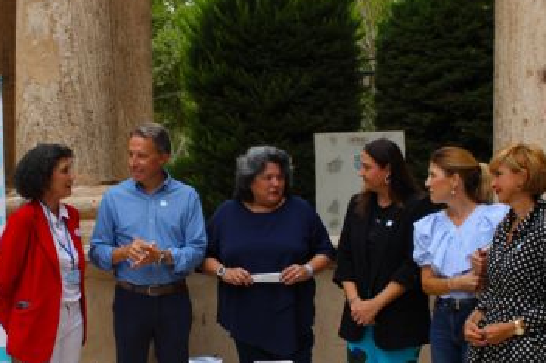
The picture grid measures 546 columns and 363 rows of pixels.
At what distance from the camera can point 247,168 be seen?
462cm

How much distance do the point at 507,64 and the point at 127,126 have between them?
340 cm

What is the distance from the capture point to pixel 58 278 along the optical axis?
4432mm

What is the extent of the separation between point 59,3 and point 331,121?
6324 mm

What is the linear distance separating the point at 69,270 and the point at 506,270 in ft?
7.41

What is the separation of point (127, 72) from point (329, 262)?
12.0 ft

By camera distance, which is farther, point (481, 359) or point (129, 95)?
point (129, 95)

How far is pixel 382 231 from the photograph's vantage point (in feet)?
14.9

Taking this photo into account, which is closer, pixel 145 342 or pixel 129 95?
pixel 145 342

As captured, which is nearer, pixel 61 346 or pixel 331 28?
pixel 61 346

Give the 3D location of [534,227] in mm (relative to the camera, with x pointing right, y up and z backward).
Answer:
(1090, -194, -3672)

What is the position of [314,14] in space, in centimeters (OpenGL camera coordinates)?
(54, 222, -1175)

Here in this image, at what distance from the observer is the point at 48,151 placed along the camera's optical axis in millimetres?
4449

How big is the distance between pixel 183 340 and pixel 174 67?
20352 mm

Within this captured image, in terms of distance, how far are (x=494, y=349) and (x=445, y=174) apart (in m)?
0.89

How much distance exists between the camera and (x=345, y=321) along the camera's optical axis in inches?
184

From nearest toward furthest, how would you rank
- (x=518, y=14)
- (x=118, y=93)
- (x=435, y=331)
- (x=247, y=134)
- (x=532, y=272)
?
(x=532, y=272) < (x=435, y=331) < (x=518, y=14) < (x=118, y=93) < (x=247, y=134)

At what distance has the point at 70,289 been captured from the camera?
458 centimetres

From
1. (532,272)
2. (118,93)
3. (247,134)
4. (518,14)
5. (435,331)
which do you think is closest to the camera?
(532,272)

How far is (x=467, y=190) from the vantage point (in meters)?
4.27

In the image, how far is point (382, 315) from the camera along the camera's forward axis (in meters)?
4.52

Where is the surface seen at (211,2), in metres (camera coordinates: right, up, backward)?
(-0.83, 2.42, -11.82)

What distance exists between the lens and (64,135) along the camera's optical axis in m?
5.84
